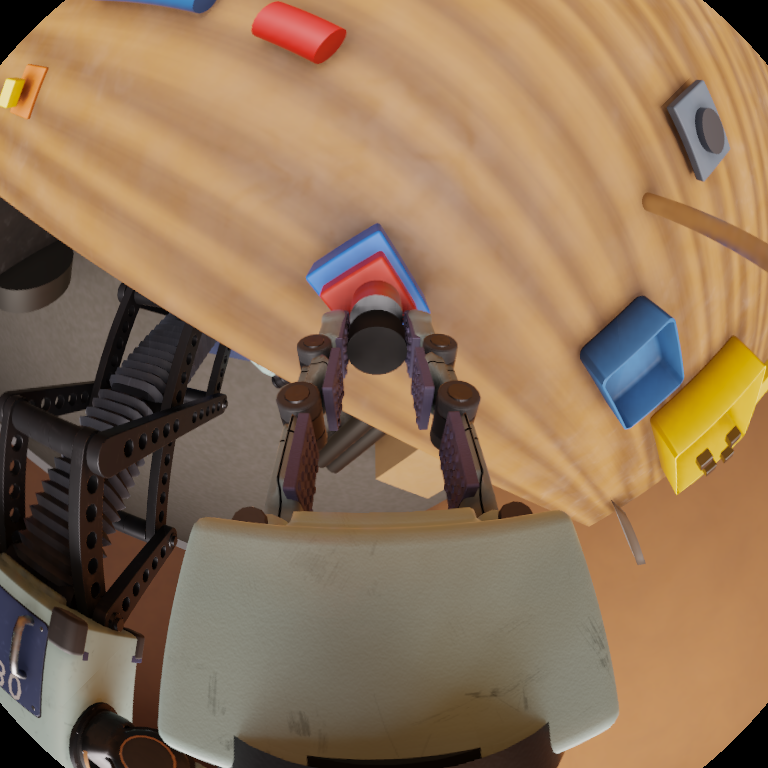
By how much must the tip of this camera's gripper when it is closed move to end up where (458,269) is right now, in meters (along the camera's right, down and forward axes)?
(0.052, -0.059, 0.046)

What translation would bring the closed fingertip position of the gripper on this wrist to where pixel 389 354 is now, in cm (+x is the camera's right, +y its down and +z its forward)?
(0.6, 0.3, 0.0)

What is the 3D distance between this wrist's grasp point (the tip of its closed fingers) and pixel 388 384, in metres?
0.109

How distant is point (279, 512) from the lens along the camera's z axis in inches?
2.80

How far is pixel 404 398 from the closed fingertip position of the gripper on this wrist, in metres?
0.123

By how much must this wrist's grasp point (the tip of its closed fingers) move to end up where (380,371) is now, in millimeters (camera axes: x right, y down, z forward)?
(2, 10, 7)

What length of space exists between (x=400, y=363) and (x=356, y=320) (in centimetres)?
2.9

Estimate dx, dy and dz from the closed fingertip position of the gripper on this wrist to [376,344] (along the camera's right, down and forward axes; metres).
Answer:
(0.000, -0.001, -0.004)

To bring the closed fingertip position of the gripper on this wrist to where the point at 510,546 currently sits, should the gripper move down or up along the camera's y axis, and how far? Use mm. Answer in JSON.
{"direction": "down", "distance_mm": 45}

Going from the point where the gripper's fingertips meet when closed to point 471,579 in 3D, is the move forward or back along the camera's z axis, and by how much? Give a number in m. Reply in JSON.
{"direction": "back", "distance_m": 0.098}

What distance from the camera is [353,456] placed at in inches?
56.74

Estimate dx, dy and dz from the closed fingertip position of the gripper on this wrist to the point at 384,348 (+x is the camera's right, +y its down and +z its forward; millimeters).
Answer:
(3, 0, -3)

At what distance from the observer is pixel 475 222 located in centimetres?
16.4

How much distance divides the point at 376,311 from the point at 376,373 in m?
0.030

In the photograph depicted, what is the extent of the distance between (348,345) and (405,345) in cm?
2.6

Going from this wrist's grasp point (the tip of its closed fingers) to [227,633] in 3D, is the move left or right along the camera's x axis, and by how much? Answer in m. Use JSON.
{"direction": "left", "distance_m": 0.021}

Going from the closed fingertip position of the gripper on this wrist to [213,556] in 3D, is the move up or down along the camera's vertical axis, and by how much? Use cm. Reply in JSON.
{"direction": "down", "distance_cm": 4.7}

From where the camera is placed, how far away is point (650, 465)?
1.330 feet

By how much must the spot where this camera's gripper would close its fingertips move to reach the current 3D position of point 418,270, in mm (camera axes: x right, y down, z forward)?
(26, -57, 46)

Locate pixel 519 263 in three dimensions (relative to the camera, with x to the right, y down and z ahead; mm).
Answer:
(93, -83, 181)
